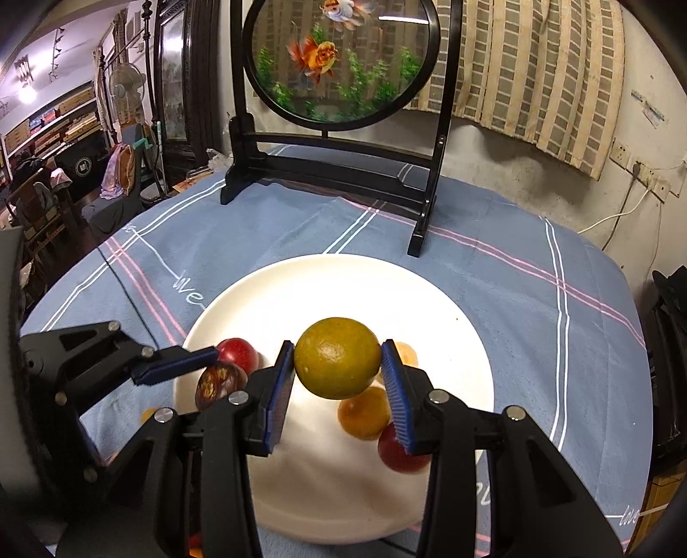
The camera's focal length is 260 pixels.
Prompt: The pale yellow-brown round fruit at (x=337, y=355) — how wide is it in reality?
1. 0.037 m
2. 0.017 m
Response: 1

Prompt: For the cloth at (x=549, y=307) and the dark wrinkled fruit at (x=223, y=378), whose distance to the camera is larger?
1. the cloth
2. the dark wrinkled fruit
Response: 1

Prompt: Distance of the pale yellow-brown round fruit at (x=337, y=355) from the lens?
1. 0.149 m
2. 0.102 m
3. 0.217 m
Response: 2

